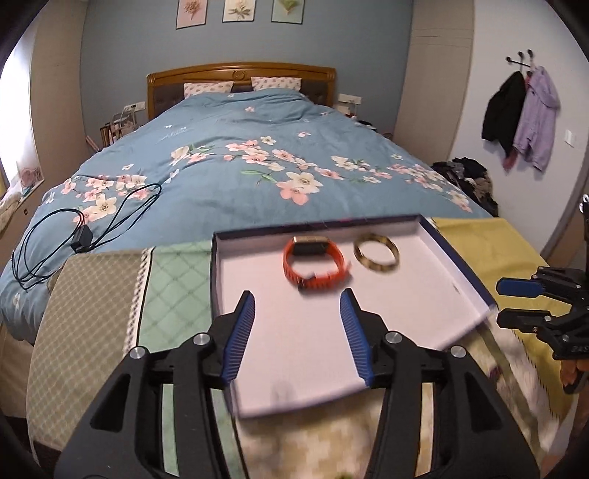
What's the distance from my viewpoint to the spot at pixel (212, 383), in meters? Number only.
0.060
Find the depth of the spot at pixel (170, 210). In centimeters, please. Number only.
40.2
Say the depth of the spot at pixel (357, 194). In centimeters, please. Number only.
55.5
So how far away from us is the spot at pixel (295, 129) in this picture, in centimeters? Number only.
111.0
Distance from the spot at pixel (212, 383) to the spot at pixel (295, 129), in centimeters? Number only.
122.0
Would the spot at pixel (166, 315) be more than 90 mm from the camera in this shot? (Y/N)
Y
